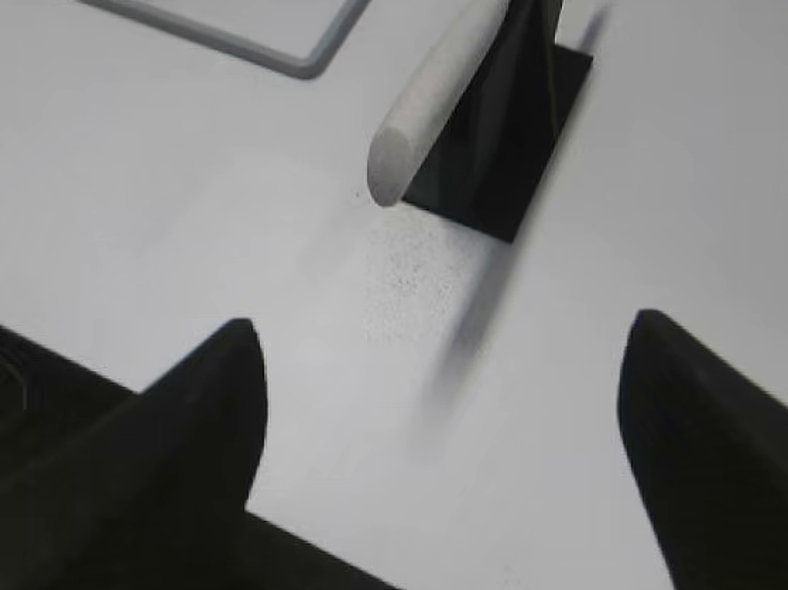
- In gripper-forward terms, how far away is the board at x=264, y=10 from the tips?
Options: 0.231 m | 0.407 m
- 0.407 m
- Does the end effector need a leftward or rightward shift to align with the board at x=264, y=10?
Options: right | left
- left
